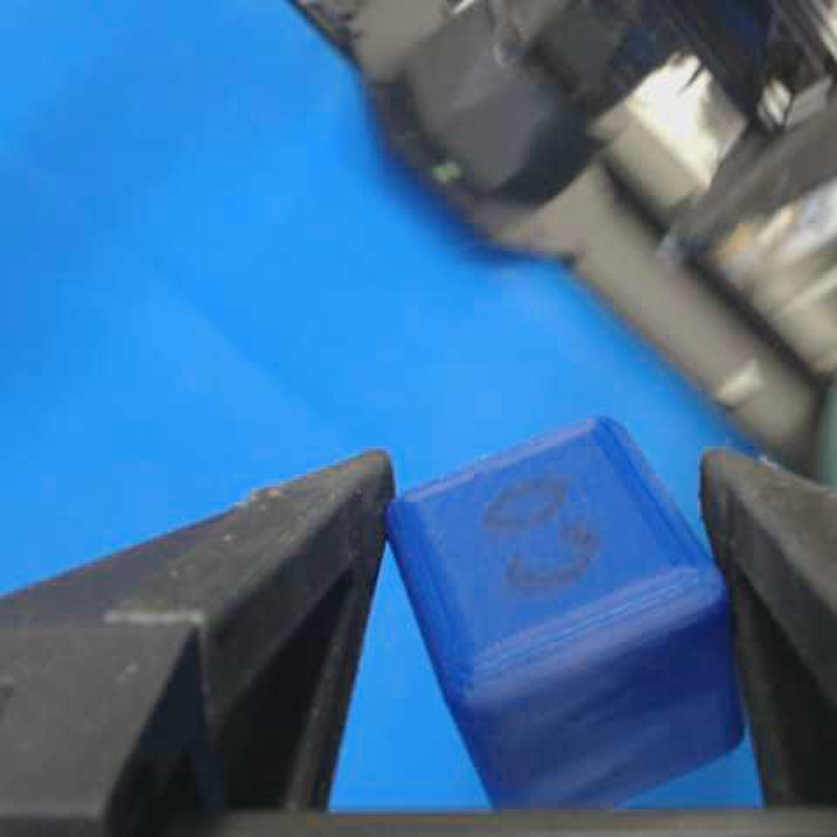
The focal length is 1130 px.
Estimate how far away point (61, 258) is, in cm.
47.0
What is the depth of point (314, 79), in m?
0.644
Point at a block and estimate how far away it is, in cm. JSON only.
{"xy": [558, 611], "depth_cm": 13.0}
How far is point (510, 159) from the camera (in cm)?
68.1
